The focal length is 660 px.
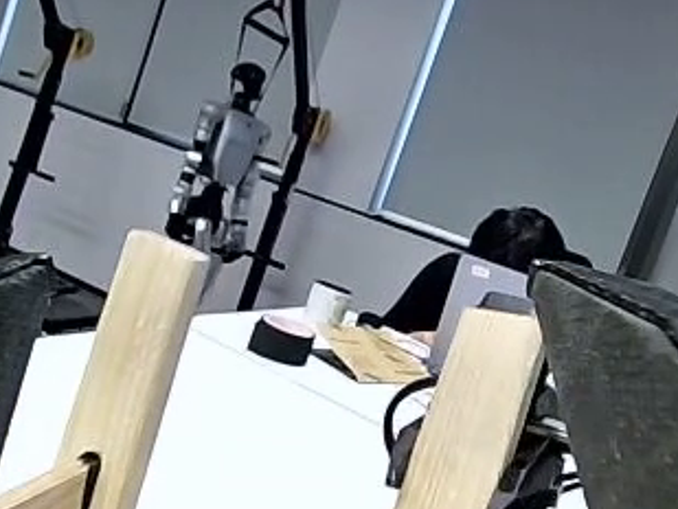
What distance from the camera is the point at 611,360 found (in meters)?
0.080

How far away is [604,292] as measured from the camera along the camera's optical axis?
8.4 centimetres

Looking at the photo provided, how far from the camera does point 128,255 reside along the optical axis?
24.0 centimetres

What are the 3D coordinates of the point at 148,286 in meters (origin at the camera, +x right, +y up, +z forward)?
(-0.070, -0.012, 0.240)

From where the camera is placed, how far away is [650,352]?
7.2 cm

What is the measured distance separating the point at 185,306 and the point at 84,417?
0.176ft

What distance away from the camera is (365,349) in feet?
3.485

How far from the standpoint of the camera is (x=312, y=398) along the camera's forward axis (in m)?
0.879

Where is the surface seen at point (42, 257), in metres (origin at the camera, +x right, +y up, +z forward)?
(-0.044, 0.000, 0.098)

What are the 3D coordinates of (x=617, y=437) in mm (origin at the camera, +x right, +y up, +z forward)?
(31, -21, 78)

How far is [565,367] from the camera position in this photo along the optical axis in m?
0.092

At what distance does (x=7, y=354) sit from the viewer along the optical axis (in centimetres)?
8.6

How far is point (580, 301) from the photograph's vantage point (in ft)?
0.288
